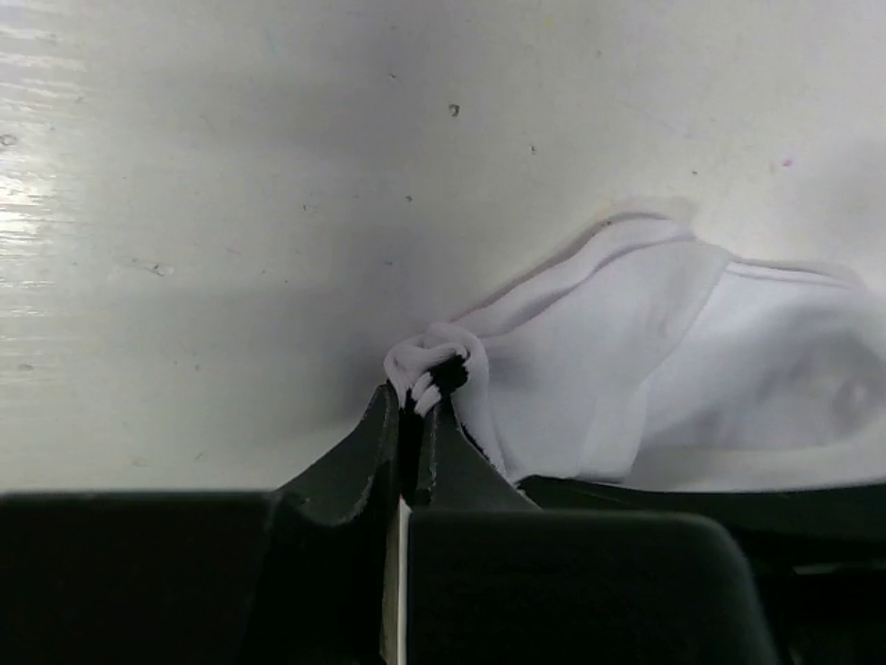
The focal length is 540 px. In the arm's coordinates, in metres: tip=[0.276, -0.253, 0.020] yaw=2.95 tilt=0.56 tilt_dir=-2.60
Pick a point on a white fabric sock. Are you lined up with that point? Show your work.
White fabric sock: pixel (662, 360)
Spot straight below the gripper: (403, 377)
Offset right in the picture ≈ 0.094 m
Offset up in the picture ≈ -0.013 m (as if seen from straight overhead; perspective puts the point's pixel above the landing spot)
Picture right, in the arm's axes = (cos(yaw), sin(yaw)) = (cos(2.95), sin(2.95)) = (-0.982, 0.190)
Picture up, in the arm's axes = (-sin(yaw), cos(yaw)) = (-0.190, -0.982)
Move = offset right · picture right + offset up · picture up = 0.094 · (-0.982, 0.190) + (-0.013) · (-0.190, -0.982) = (-0.090, 0.031) m
Goal = tip + move = (0.276, -0.253) + (-0.090, 0.031) = (0.186, -0.222) m
Distance to move = √((-0.090)² + 0.031²) = 0.095 m
Lined up (within 0.02 m)? 0.095 ≥ 0.02, so no
